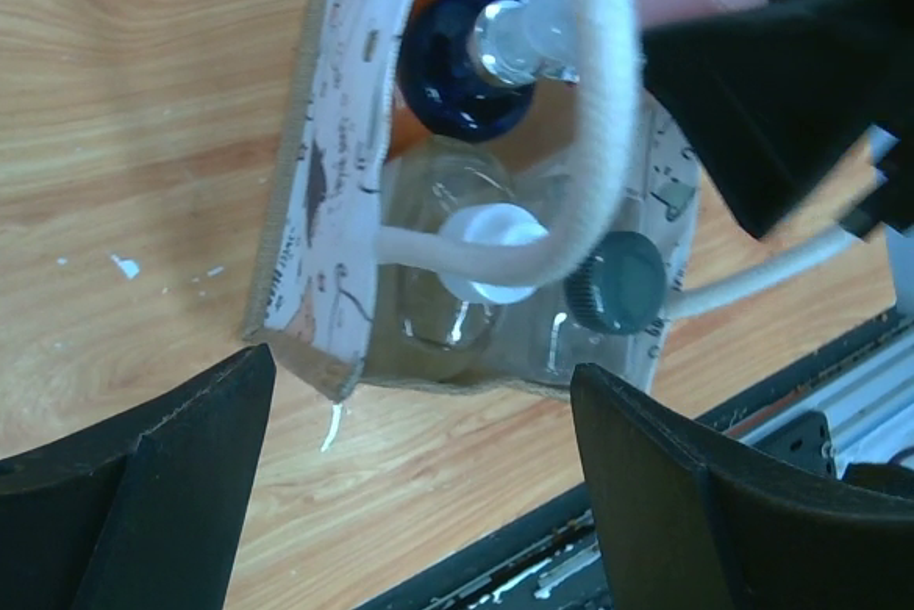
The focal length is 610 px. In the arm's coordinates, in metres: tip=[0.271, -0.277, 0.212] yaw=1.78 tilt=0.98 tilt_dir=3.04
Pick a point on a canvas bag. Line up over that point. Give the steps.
Canvas bag: at (311, 304)
Going straight down, the gripper lands at: (361, 356)
Error right in the picture ~ -0.002 m
Error up in the picture ~ 0.017 m
Picture right, in the arm's axes = (cos(yaw), sin(yaw)) = (cos(1.78), sin(1.78)) = (-0.208, 0.978)
Picture up, in the arm's axes = (-sin(yaw), cos(yaw)) = (-0.978, -0.208)
Move = error right * picture right + error up * picture up = -0.002 * (-0.208, 0.978) + 0.017 * (-0.978, -0.208) = (-0.016, -0.005) m
Goal = tip + move = (0.271, -0.277) + (-0.016, -0.005) = (0.255, -0.282) m
Distance to move = sqrt((-0.016)**2 + (-0.005)**2) = 0.017 m
Lined up before the move (within 0.02 m)? 0.017 < 0.02, so yes
